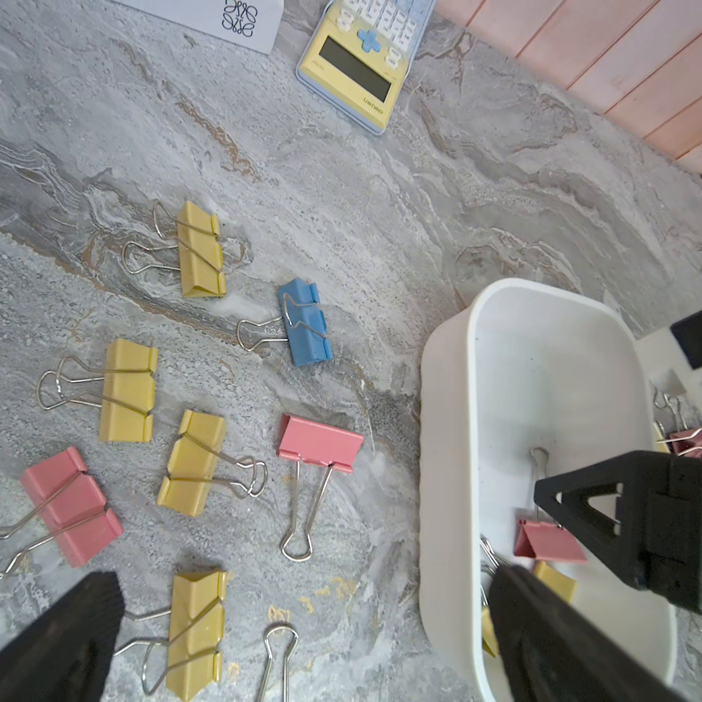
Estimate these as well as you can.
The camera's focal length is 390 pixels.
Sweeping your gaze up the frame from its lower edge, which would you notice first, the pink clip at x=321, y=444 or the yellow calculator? The pink clip
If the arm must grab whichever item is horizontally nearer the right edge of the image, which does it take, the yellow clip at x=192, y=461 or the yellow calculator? The yellow calculator
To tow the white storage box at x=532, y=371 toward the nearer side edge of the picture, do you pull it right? Yes
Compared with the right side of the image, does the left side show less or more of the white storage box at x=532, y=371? Less
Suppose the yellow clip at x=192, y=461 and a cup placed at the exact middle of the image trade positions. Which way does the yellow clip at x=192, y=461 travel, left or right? Right
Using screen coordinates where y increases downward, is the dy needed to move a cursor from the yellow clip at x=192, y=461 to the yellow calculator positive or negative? Negative
